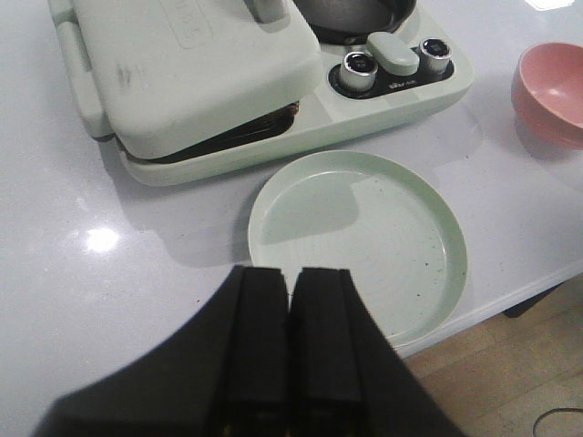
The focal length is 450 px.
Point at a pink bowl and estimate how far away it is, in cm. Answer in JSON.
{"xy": [547, 82], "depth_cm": 50.8}
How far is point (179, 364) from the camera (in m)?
0.074
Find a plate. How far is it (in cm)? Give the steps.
Pixel: (355, 211)
Endpoints: (265, 184), (462, 290)
Size in the image = sqrt((462 - 265)^2 + (290 - 184)^2) = 224 px
Actual size: about 18.5 cm
Depth = focal length * actual size / size in the image = 450 * 18.5 / 224 = 37.2 cm
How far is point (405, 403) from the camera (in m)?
0.070
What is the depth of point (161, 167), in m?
0.344
